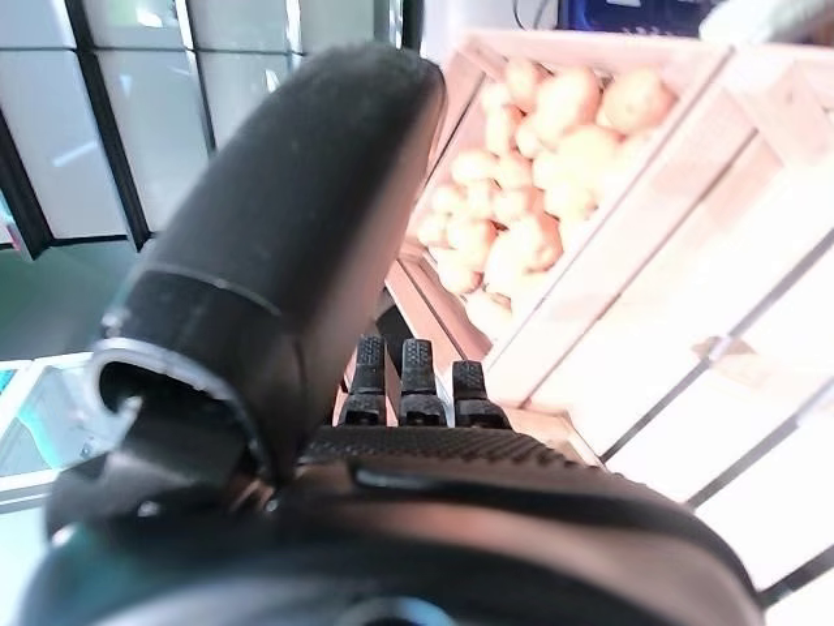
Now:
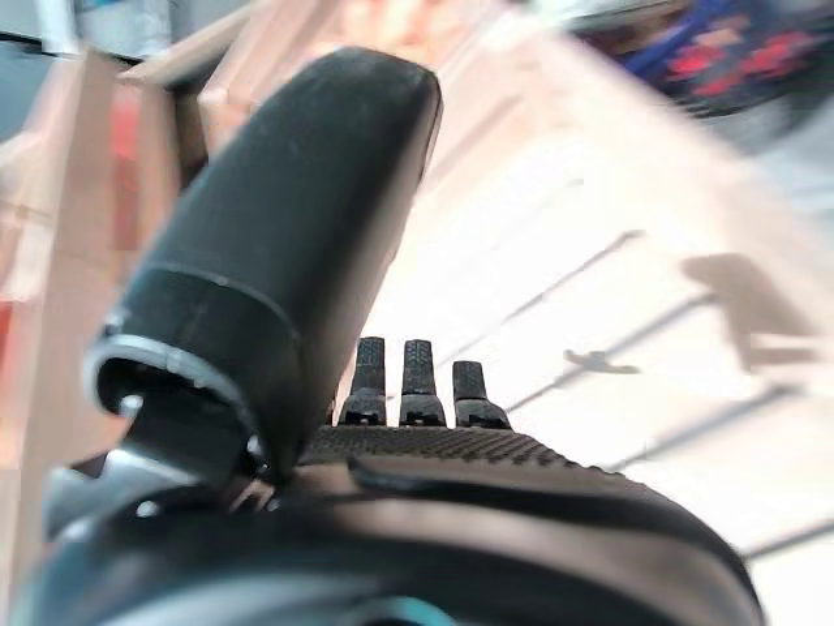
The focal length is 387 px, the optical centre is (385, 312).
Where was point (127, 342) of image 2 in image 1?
on the gripper
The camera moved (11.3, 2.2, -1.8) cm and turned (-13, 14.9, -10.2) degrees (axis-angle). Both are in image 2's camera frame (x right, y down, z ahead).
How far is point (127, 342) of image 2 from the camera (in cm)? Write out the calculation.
Match in image 1: it moves with the camera, so can't triangulate
Estimated depth ≈ 4.7 cm
